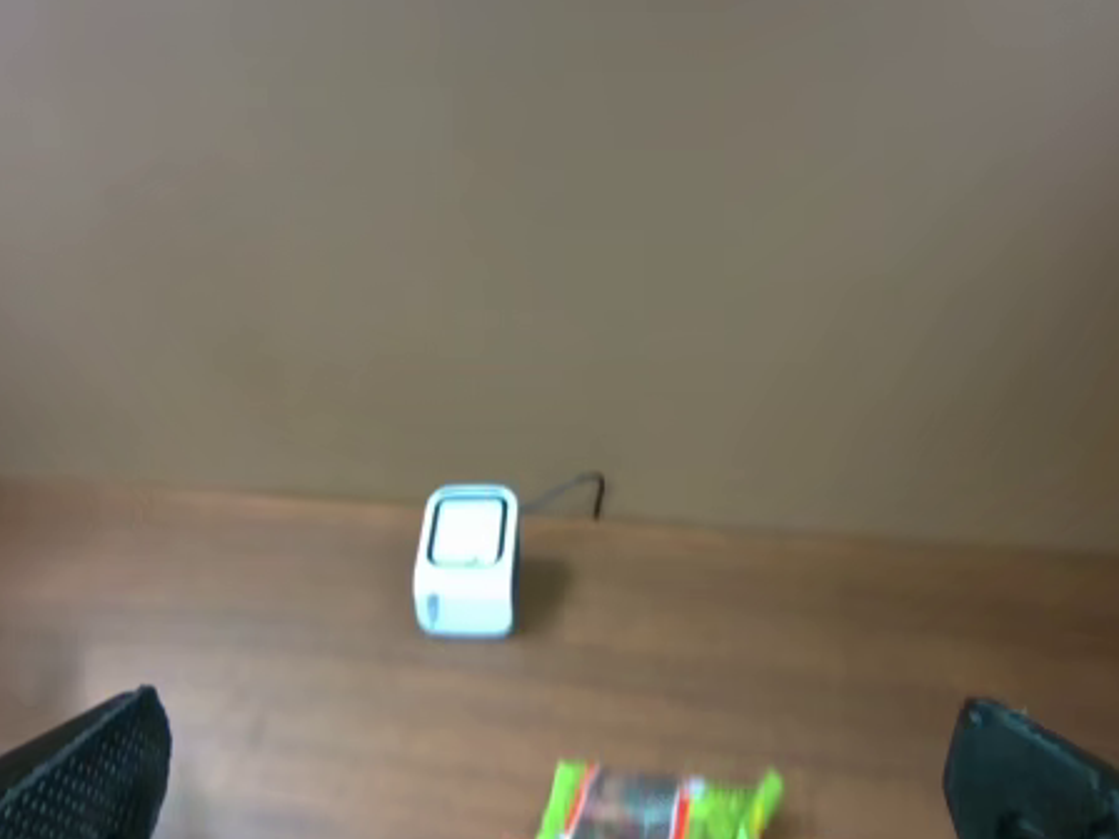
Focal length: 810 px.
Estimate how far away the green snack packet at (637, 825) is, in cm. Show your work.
Real span: about 14.6 cm
Edges: (543, 825), (763, 825)
Apparent span = 763 - 543 = 220 px
Distance = focal length * real span / apparent span = 810 * 14.6 / 220 = 53.8 cm
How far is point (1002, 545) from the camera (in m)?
0.811
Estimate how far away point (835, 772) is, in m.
0.604
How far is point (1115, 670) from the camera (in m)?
0.670
